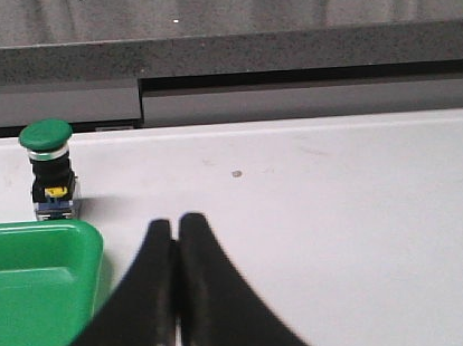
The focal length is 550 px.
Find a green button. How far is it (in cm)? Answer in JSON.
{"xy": [47, 134], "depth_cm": 39.8}
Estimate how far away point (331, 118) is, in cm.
56.0
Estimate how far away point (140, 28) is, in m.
0.55
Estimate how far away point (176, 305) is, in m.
0.09
